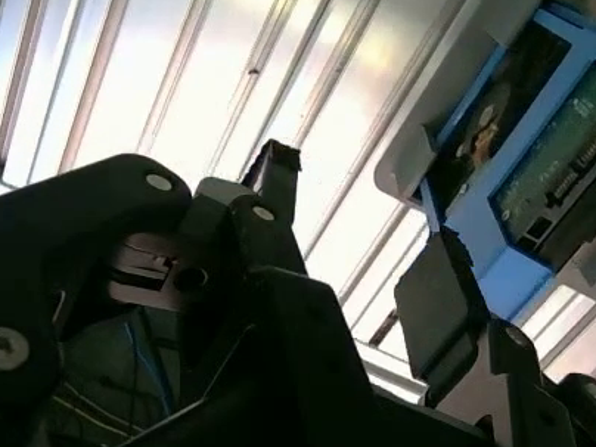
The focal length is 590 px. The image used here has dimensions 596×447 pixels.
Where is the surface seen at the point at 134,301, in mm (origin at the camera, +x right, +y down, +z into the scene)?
(-29, 14, 103)

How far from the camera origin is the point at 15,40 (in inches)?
13.40

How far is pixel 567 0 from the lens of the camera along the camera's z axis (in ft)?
0.869

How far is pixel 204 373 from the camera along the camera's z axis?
100 mm

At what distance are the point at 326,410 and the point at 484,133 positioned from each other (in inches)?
8.87

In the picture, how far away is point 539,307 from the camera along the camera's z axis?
1.310 ft

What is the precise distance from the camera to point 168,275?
106mm

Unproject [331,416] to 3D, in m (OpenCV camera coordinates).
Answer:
(0.004, 0.025, 0.073)

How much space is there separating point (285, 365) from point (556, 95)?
0.181 meters

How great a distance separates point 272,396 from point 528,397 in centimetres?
4.7

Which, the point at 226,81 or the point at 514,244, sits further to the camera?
the point at 226,81

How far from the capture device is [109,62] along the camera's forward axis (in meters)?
0.342

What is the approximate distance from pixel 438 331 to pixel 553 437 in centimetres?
4.4

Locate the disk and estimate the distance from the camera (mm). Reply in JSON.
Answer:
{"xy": [558, 145], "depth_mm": 202}

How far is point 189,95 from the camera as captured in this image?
348 mm

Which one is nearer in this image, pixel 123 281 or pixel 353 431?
pixel 353 431

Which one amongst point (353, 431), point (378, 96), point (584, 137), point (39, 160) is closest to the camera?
point (353, 431)

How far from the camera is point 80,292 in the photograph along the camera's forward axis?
9.5 centimetres
